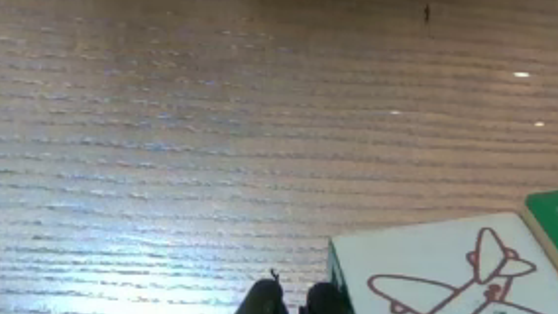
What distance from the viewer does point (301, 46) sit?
184 millimetres

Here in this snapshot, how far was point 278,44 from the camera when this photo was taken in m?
0.183

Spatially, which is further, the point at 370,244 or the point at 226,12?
the point at 226,12

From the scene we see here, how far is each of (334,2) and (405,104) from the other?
38 mm

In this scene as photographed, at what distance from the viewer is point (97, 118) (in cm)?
17.7

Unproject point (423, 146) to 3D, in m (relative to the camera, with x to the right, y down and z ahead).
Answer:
(0.045, -0.004, 0.198)

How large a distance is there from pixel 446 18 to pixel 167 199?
9.9 centimetres

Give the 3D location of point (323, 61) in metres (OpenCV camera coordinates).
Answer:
(0.013, -0.028, 0.186)

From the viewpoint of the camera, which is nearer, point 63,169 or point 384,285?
point 384,285

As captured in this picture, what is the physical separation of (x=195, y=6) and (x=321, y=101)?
4.6 centimetres

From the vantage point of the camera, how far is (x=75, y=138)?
177 millimetres

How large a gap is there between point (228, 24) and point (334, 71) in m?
0.034

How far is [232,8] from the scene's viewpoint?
17.8cm

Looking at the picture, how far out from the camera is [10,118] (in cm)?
17.2

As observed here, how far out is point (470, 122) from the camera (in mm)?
200

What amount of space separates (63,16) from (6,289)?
77mm

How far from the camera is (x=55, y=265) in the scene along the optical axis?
18.3 cm

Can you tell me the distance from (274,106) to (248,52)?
0.058ft

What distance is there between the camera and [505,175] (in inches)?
8.10

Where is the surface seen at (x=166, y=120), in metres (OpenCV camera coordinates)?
(-0.032, -0.011, 0.181)

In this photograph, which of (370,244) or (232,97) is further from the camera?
(232,97)
